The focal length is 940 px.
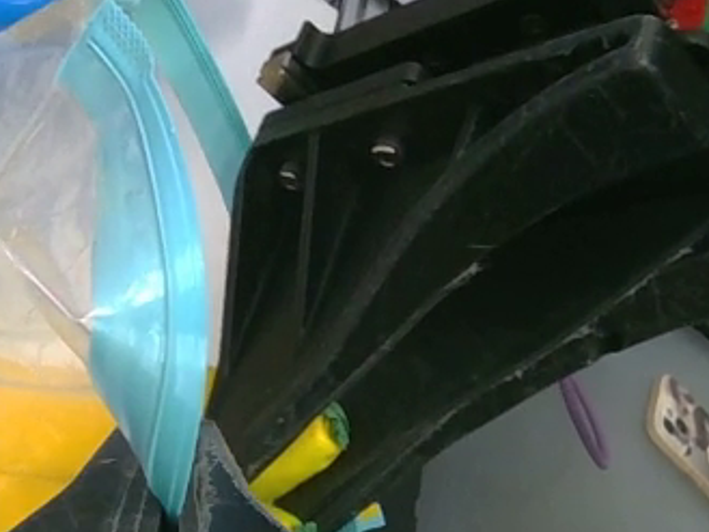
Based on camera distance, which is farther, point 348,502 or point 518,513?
point 518,513

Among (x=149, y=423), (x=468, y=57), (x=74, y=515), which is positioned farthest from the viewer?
(x=468, y=57)

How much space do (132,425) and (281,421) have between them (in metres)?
0.072

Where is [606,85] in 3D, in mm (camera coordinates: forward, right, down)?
(159, 39, -28)

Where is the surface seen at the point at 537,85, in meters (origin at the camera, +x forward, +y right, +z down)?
(0.172, 0.031, -0.031)

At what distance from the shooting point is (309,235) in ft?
0.658

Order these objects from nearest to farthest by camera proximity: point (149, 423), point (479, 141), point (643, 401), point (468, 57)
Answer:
point (149, 423) → point (479, 141) → point (468, 57) → point (643, 401)

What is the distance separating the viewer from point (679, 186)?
19.0cm

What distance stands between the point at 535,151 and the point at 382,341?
0.155ft

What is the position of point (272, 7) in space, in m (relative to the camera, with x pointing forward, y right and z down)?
(0.723, -0.065, -0.196)

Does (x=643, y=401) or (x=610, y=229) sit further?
(x=643, y=401)

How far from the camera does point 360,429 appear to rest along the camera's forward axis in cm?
20.7

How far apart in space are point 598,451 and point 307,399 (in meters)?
0.568

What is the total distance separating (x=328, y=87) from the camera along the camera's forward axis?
216 mm

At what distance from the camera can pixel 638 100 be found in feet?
0.523

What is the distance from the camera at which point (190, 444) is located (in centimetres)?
11.9

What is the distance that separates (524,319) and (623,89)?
0.057m

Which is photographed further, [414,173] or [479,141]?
[414,173]

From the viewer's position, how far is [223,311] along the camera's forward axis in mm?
212

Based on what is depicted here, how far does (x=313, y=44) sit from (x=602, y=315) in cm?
8.7

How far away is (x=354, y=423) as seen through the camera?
0.208m

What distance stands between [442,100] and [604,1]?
32mm

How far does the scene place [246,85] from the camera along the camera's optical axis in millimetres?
656
